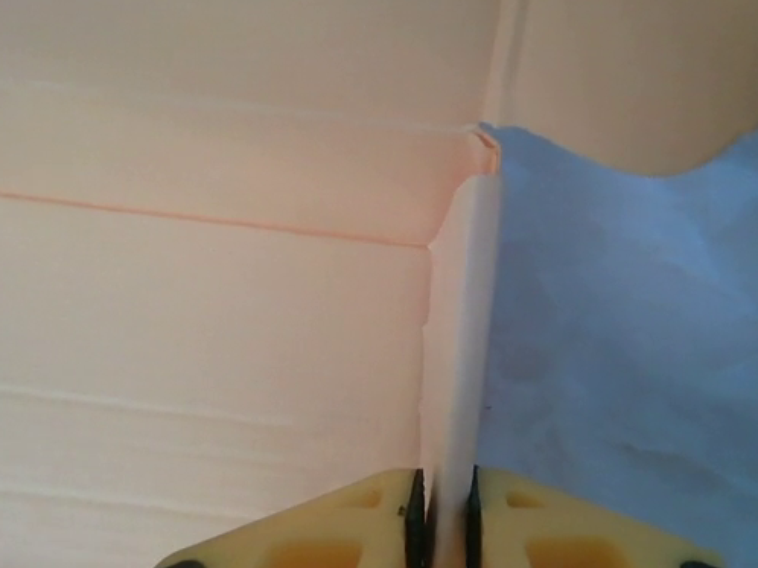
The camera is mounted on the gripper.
What's the distance from the claw tips to the box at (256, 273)? Measure in m. Tell me briefly.
Distance from the fingertips to the box: 0.068 m.

